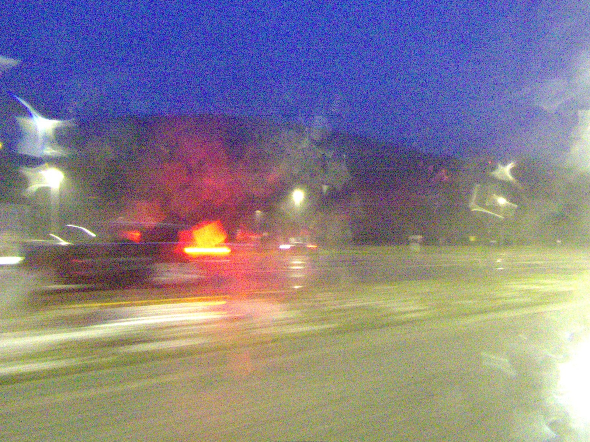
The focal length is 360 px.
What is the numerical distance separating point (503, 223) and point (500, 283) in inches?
997

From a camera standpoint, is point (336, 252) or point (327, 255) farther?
point (336, 252)

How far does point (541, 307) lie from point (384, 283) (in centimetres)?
303

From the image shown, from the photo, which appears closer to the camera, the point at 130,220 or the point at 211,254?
the point at 130,220

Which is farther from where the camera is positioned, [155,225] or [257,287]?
[155,225]

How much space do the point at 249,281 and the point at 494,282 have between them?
238 inches

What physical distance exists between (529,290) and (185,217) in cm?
792

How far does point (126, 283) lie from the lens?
827 cm

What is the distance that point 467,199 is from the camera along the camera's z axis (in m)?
31.2

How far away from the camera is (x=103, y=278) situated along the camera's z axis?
7.57m

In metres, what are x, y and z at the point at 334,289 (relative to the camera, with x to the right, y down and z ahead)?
(0.83, 1.39, 7.63)

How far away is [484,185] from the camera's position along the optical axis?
3166 cm

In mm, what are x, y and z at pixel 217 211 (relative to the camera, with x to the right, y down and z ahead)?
(-1887, -226, 8838)

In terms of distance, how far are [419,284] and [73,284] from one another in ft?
24.0

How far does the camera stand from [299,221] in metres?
68.6

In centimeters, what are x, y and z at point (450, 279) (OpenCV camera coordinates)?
(388, 141, 901)

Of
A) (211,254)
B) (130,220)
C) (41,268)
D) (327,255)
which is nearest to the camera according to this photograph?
(41,268)

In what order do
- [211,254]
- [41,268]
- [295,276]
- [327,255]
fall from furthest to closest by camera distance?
[327,255], [295,276], [211,254], [41,268]

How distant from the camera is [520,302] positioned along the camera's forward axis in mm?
6852

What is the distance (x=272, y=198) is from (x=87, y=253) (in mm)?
61292

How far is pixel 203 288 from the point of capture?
8.38m

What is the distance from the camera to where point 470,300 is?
22.6 feet

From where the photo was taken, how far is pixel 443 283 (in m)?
8.44
